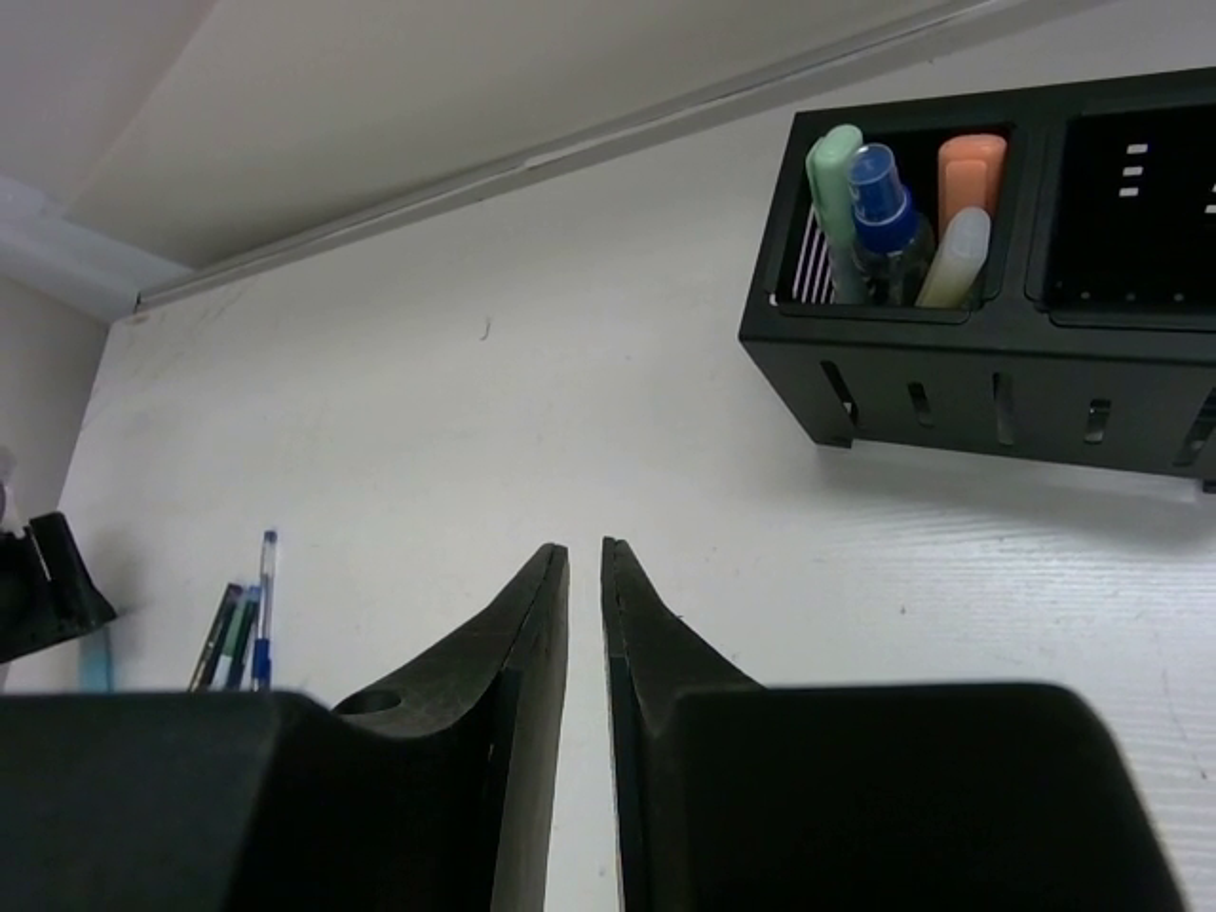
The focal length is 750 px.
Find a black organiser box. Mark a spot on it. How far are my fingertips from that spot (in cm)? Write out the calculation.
Where the fingertips would meet: at (585, 558), depth ≈ 14.9 cm
Black organiser box: at (1078, 360), depth ≈ 23.5 cm
Forward = object depth − fingertip depth = 23.5 − 14.9 = 8.6 cm
Right of the fingertips ≈ 15.3 cm
Down from the fingertips ≈ -5.1 cm
Distance = √(forward² + right² + down²) = √(8.6² + 15.3² + (-5.1)²) = 18.3 cm
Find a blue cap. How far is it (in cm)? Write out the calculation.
Position in the image: (884, 217)
Opposite edges: (854, 204), (908, 193)
Apparent size = √((908 − 854)² + (204 − 193)²) = 55 px
Actual size ≈ 2.0 cm
Distance = focal length × actual size ÷ apparent size = 750 × 2.0 ÷ 55 = 27.3 cm
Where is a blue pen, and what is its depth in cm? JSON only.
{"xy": [259, 673], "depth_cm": 53.9}
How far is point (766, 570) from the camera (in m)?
0.39
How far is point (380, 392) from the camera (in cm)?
57.7
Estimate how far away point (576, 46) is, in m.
0.50
